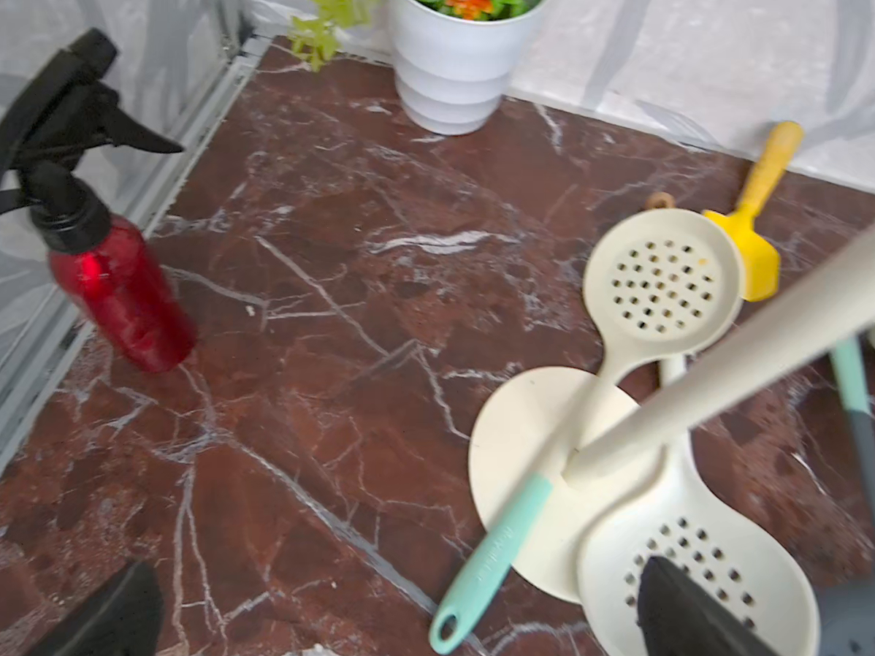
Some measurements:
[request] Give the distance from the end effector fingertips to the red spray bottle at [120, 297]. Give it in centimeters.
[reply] About 23.5 centimetres straight-line.
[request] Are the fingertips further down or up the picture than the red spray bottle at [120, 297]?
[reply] The fingertips are further down in the picture.
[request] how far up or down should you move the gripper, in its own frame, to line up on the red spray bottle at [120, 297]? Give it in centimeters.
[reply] Go 2.7 centimetres down.
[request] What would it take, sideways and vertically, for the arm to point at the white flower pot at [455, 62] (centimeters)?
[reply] Roughly 4.2 centimetres right and 7.5 centimetres up.
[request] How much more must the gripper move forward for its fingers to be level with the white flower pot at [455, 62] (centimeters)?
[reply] 35.7 centimetres along the approach axis.
